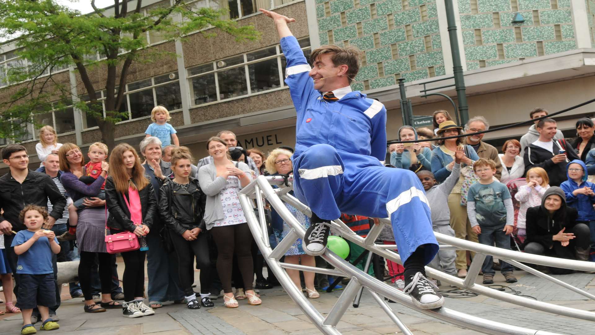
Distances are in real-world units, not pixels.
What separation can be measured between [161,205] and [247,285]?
4.43ft

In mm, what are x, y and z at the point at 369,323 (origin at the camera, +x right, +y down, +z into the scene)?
(655, 1427, 5277)

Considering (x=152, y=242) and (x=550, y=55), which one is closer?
(x=152, y=242)

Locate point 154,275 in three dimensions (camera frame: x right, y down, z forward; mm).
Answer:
(-1651, 1248, 6660)

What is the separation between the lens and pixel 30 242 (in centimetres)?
561

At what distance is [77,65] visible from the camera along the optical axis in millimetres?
20078

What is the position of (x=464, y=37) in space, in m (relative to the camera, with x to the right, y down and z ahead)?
(5.39, -4.21, 18.69)

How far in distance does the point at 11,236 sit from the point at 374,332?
4064mm

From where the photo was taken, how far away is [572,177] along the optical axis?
776 cm

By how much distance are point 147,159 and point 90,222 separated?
1.12 m

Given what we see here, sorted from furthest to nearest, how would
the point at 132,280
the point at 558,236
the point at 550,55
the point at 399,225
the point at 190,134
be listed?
the point at 190,134
the point at 550,55
the point at 558,236
the point at 132,280
the point at 399,225

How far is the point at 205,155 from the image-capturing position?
25047 millimetres

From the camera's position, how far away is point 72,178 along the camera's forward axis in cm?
671

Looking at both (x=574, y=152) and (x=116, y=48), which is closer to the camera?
(x=574, y=152)

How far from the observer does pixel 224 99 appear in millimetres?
23828

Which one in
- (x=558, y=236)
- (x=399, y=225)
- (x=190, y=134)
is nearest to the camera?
(x=399, y=225)

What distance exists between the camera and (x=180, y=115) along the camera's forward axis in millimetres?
24797

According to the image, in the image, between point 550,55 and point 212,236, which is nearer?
point 212,236

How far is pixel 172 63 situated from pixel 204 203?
18991 mm

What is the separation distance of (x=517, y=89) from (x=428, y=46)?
3203 millimetres

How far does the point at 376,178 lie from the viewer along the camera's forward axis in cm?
333

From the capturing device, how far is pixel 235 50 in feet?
75.8

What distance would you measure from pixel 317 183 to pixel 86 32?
16852 mm
